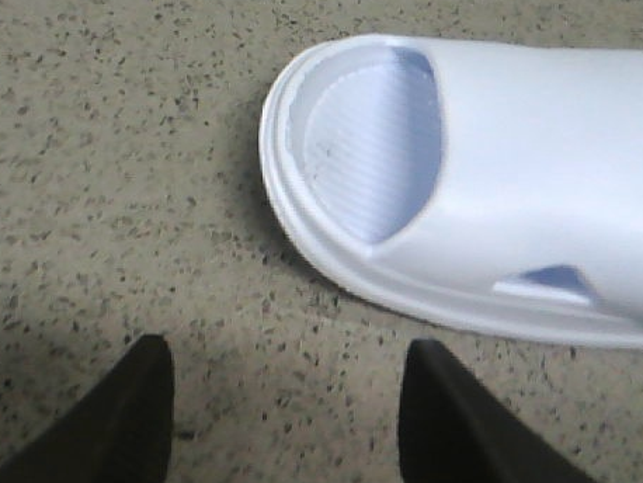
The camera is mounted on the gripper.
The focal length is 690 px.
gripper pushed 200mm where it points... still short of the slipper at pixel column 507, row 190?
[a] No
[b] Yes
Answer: [a]
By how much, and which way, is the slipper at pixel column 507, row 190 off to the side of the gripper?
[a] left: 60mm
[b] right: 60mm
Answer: [b]
